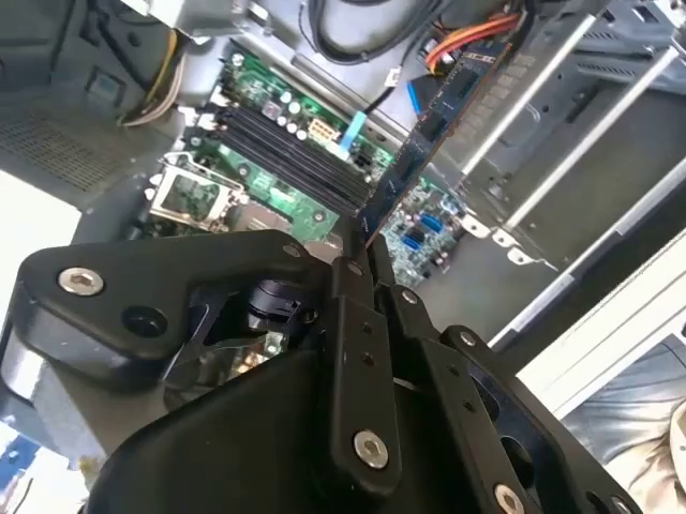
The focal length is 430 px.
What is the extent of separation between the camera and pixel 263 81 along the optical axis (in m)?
0.319

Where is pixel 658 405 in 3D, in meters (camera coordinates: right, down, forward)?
(0.724, 0.341, 0.960)

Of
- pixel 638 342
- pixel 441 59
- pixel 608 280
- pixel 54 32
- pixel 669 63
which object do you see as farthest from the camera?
pixel 638 342

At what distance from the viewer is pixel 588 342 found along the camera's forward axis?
0.484 metres

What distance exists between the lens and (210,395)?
0.222ft

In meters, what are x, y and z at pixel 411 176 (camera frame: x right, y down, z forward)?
(0.022, -0.026, 0.138)

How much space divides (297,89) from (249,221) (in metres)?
0.119

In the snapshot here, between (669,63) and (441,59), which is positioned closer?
(669,63)

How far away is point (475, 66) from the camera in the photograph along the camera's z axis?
13.1 centimetres

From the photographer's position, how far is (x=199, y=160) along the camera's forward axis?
0.344 m

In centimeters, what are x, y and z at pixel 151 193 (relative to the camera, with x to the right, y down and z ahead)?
(-15.0, -5.0, 33.1)

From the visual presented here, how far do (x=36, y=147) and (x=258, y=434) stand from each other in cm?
25.2

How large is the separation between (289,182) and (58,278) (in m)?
0.291

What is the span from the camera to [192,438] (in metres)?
0.059

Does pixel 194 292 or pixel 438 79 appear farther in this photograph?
pixel 438 79

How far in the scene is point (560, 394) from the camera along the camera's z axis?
0.526 m

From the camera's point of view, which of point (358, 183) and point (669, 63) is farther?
point (358, 183)

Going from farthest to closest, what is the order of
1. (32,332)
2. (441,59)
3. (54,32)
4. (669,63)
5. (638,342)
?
1. (638,342)
2. (54,32)
3. (441,59)
4. (669,63)
5. (32,332)

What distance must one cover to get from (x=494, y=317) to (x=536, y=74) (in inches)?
6.11

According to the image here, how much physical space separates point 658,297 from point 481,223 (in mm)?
362

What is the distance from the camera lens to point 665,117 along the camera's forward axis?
24.7 cm

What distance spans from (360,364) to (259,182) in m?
0.300

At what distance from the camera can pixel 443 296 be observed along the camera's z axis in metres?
0.367
